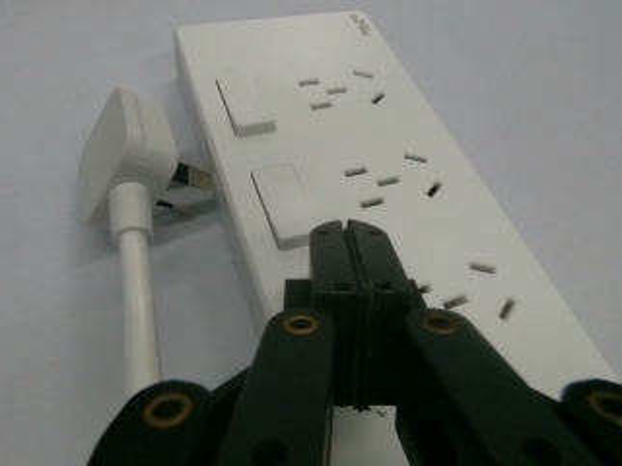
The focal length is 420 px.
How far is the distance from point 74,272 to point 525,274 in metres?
0.141

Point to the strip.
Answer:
[414,166]

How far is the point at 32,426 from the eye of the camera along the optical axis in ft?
0.359

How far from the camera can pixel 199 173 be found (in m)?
0.140

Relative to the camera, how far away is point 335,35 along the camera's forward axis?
0.176 m

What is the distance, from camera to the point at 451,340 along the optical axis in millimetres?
68

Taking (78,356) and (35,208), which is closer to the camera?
(78,356)

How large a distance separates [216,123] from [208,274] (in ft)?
0.167

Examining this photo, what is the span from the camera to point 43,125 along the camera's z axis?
16.0 cm

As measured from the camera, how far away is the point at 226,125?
0.141 metres

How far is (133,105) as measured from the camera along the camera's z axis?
123 millimetres

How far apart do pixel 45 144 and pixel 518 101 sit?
213 mm

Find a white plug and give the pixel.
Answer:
(117, 154)

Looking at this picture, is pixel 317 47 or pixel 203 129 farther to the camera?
pixel 317 47

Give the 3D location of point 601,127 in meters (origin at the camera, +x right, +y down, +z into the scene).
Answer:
(0.145, -0.053, 0.212)

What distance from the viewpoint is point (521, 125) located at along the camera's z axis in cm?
20.3

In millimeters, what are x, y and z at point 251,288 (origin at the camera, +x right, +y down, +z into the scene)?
(-17, 16, 121)

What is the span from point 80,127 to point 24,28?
69 mm

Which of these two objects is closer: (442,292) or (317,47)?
(442,292)
